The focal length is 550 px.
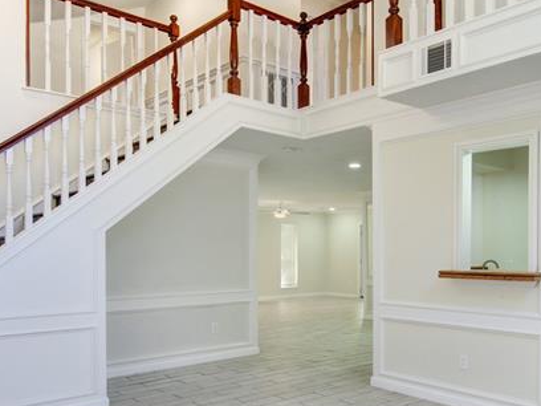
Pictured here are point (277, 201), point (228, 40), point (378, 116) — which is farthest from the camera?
point (277, 201)

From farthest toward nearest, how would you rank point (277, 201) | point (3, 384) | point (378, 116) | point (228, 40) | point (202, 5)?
point (277, 201), point (202, 5), point (228, 40), point (378, 116), point (3, 384)

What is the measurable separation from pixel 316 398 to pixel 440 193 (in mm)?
2001

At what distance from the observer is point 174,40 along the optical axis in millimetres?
5578

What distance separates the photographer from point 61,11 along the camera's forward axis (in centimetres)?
718

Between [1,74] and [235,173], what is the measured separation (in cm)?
252

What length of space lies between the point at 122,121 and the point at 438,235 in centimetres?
313

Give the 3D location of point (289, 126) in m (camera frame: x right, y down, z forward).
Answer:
(0.22, -0.74, 5.68)

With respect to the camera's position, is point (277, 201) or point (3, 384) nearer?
point (3, 384)

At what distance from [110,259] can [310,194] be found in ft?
17.8

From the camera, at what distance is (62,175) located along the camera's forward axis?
14.2 ft

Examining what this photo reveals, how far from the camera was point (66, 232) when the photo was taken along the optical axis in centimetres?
433

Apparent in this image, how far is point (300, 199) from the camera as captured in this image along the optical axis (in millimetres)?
11586

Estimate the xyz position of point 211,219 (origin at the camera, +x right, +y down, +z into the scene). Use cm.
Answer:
(-65, 22, 642)

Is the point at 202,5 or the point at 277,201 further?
the point at 277,201

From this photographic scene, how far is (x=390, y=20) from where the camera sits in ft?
14.0

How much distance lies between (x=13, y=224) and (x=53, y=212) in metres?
0.32

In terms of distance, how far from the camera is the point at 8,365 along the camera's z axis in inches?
158

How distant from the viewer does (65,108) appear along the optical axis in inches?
176

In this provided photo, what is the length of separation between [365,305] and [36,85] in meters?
7.56

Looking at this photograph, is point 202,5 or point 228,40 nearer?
point 228,40

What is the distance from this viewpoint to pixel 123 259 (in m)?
5.81

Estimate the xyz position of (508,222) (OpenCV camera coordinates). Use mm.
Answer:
(1873, 162, 4203)
